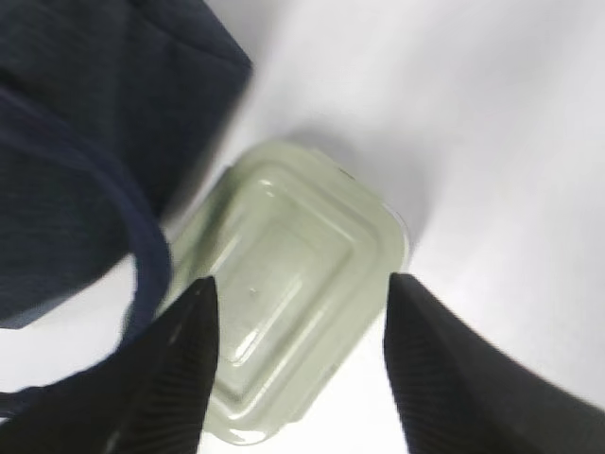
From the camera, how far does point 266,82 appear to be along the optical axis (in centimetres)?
30.2

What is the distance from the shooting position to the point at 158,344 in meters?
0.085

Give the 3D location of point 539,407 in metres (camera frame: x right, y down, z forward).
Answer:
(0.033, 0.028, 0.066)

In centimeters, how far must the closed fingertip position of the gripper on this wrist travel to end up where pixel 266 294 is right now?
12.1

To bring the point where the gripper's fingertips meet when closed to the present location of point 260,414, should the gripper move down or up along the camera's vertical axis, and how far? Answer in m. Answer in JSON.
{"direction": "down", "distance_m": 0.079}

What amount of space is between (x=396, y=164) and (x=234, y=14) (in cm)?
14.7

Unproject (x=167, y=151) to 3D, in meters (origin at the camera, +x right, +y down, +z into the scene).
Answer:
(-0.086, -0.036, 0.292)

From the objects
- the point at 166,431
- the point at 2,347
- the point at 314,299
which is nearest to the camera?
the point at 166,431

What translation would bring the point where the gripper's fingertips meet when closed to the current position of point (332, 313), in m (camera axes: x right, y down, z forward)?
(0.015, 0.026, 0.108)

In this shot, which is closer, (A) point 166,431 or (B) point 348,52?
(A) point 166,431

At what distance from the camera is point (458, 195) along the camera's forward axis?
0.904 ft

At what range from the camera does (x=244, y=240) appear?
244 mm

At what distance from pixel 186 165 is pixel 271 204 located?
0.088 meters

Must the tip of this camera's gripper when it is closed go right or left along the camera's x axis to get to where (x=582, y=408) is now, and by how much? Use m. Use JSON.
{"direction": "right", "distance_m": 0.041}

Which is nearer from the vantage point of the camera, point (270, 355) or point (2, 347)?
point (270, 355)

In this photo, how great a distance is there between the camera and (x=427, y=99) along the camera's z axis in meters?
0.283

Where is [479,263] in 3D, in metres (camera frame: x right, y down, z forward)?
(0.101, 0.031, 0.270)

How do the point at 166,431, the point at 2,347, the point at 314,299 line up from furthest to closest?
the point at 2,347 > the point at 314,299 > the point at 166,431

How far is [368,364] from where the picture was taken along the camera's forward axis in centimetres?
28.1

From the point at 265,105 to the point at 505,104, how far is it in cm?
14.6

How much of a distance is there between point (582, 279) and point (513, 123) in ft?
0.314

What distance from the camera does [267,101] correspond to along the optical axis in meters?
0.301

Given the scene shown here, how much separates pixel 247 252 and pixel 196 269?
0.096 ft

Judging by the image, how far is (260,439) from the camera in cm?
24.3

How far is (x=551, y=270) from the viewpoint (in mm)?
263

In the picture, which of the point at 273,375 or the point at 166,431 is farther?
the point at 273,375

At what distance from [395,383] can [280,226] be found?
0.138 metres
